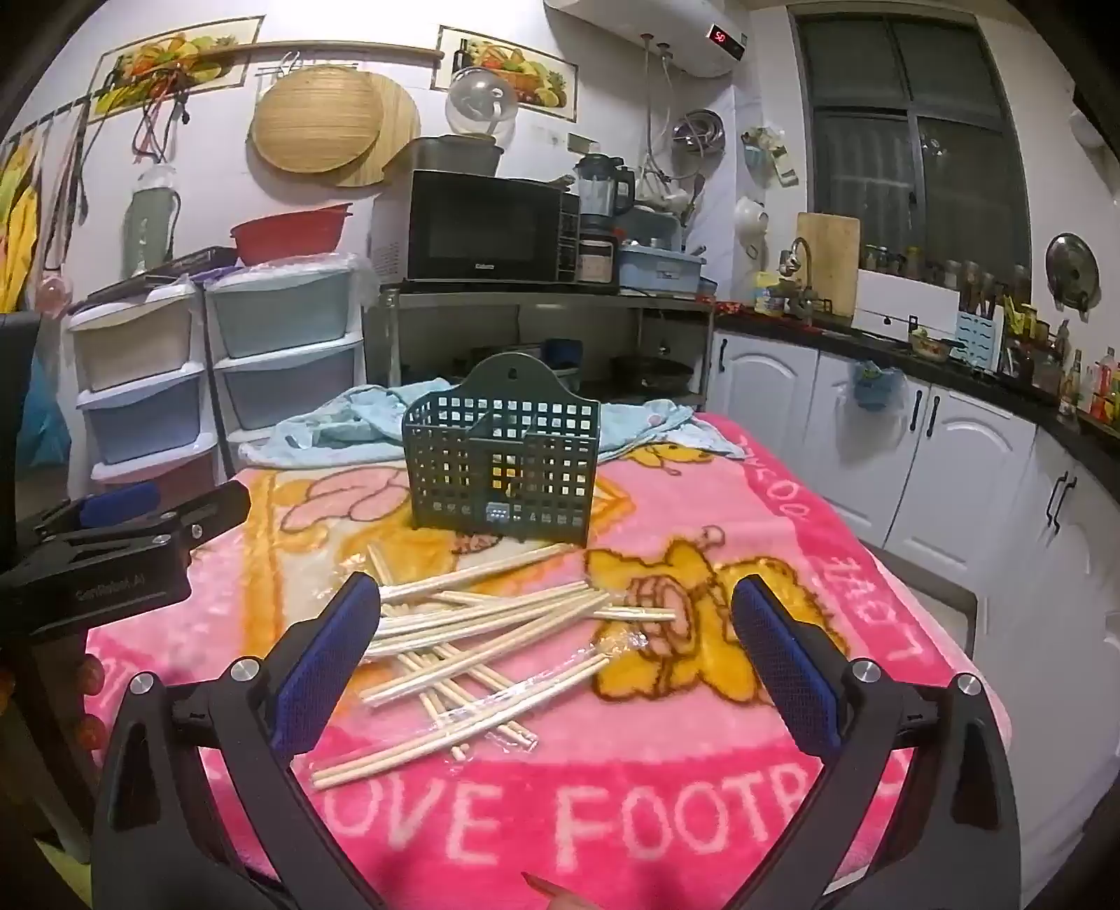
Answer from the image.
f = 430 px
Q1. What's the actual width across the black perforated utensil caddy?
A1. 17.3 centimeters

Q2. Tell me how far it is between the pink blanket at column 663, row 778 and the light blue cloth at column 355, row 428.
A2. 57.2 centimeters

